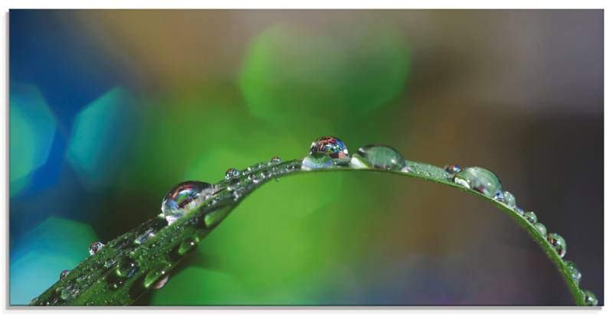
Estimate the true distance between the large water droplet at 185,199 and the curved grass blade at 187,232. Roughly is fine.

7 millimeters

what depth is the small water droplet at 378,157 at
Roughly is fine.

54 millimeters

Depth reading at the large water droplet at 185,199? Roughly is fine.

52 millimeters

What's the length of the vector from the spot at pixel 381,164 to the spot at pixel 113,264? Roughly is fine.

21 millimeters

